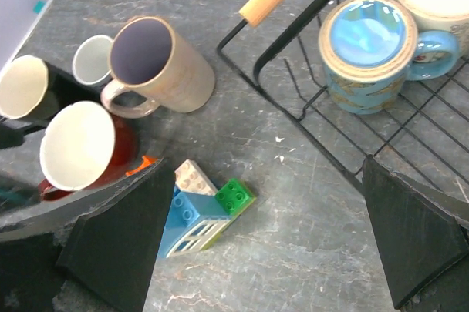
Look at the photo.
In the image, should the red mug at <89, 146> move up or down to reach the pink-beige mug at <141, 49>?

Up.

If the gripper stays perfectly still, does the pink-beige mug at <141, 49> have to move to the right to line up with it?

Yes.

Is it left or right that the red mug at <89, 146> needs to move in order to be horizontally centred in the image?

Right.

